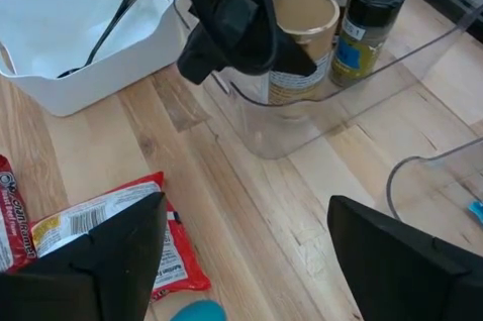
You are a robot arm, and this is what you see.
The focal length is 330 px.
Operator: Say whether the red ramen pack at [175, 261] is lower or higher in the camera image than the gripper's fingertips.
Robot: lower
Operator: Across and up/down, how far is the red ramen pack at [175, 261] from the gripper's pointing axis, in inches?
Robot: left 1.8 in, down 4.8 in
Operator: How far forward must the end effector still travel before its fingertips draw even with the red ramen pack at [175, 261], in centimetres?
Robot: 12.3 cm
